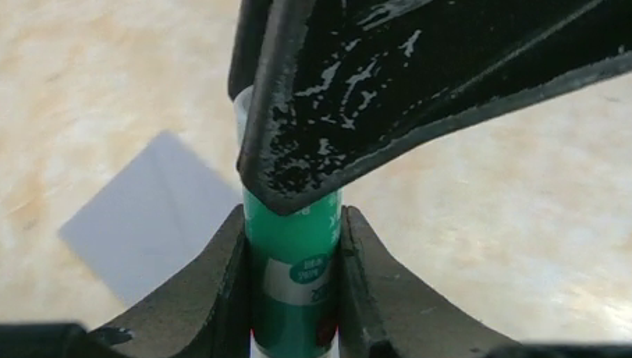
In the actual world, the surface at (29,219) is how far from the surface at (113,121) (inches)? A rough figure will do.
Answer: 4 inches or so.
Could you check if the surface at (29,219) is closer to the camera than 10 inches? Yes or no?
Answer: No
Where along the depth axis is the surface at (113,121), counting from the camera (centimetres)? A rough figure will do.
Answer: I'd say 47 centimetres.
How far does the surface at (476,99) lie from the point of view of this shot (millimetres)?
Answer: 91 millimetres from the camera.
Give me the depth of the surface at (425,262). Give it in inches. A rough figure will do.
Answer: Close to 16 inches.
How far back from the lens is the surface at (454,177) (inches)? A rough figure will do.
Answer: I'd say 17 inches.
